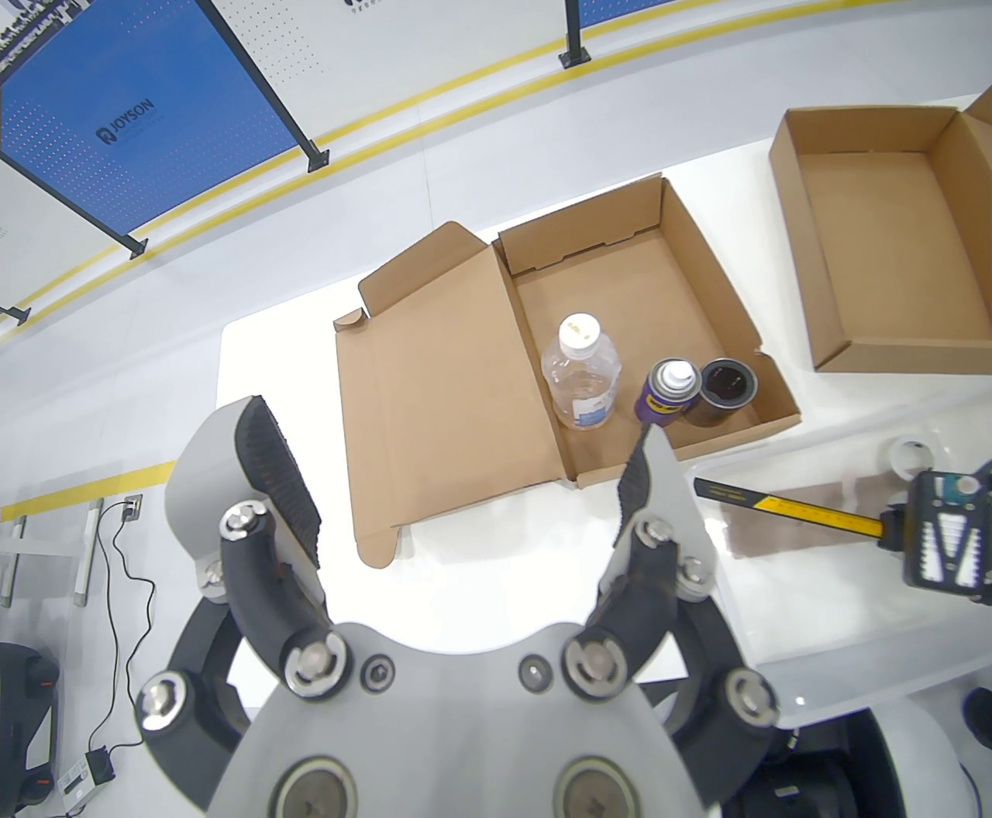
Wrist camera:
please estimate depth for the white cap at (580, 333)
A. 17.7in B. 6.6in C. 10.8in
C

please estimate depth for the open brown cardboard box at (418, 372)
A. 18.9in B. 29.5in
A

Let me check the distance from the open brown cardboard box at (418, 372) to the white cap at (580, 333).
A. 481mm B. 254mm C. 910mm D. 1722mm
B

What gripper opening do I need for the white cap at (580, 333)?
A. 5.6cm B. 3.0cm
B

